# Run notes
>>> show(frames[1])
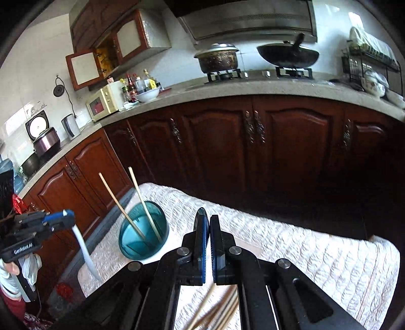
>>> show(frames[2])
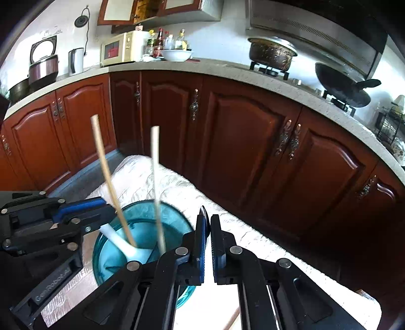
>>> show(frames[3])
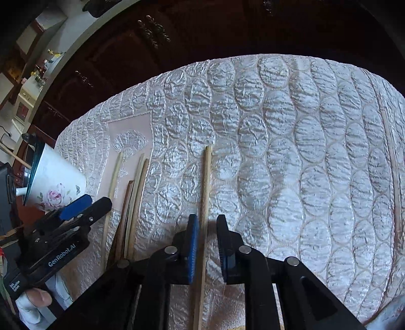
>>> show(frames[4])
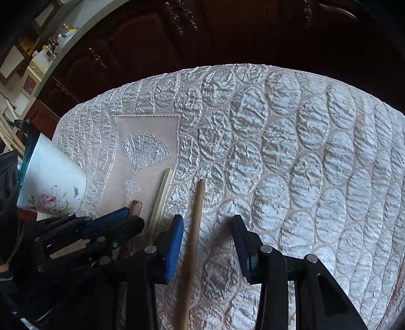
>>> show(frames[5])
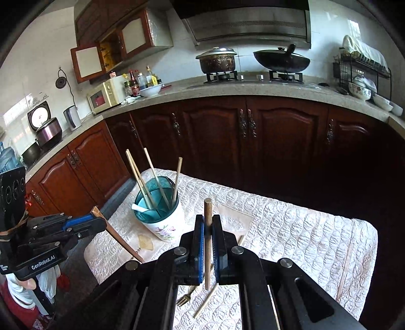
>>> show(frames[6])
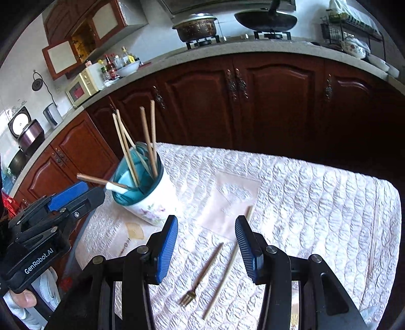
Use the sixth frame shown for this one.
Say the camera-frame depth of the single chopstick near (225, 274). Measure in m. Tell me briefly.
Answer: Maybe 0.234 m.
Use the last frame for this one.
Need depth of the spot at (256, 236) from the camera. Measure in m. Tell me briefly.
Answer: Around 0.090 m.
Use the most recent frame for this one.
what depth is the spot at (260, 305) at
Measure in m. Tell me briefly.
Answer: 0.180 m, roughly.
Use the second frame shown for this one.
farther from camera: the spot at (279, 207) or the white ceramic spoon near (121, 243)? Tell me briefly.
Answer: The spot at (279, 207), I'd say.
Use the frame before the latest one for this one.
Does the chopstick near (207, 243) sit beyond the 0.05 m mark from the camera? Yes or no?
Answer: Yes
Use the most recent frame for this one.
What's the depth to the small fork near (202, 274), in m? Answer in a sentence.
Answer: It's 0.244 m away.
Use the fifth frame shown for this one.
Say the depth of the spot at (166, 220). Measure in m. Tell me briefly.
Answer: 0.331 m from the camera.
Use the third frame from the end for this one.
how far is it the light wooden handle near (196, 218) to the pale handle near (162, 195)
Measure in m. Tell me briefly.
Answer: Looks like 0.041 m.
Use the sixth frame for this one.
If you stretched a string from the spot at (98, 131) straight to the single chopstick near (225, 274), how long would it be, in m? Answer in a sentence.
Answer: The distance is about 1.419 m.
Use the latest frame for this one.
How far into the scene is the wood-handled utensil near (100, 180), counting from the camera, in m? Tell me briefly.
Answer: Depth: 0.252 m.
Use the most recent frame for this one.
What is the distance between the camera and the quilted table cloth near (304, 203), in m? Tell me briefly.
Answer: 0.259 m or so.
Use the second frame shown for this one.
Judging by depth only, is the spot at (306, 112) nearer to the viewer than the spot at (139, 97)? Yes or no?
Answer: Yes
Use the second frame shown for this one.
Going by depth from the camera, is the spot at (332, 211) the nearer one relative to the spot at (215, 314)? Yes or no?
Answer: No
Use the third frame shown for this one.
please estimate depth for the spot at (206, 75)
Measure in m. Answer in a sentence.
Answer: Its depth is about 0.143 m.
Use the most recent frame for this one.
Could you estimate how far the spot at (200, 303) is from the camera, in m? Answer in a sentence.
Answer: I'd say 0.209 m.
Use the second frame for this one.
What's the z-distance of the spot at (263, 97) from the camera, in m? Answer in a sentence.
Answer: It's 0.472 m away.
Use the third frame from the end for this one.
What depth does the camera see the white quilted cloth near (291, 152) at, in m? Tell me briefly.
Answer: 0.108 m or so.
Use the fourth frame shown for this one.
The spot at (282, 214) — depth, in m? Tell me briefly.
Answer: About 0.108 m.
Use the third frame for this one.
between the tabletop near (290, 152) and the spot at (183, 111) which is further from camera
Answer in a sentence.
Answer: I'd go with the spot at (183, 111).
